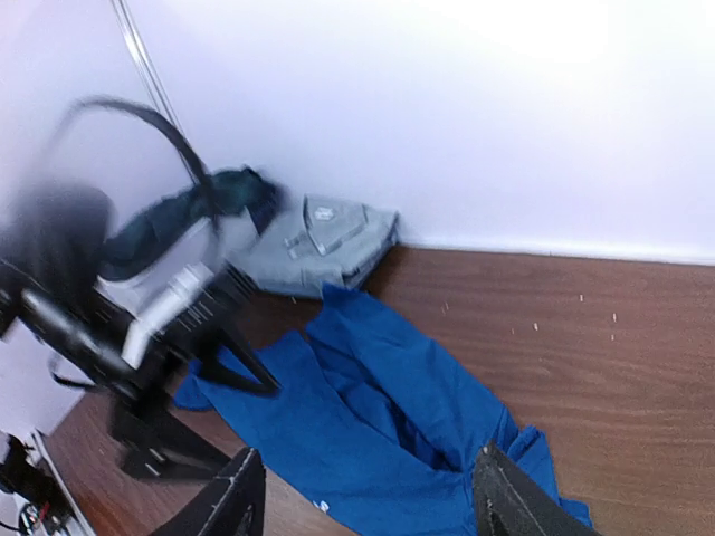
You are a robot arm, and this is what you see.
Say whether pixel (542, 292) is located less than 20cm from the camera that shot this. no
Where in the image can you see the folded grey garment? (324, 240)
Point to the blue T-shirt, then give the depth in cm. (380, 412), 40.0cm
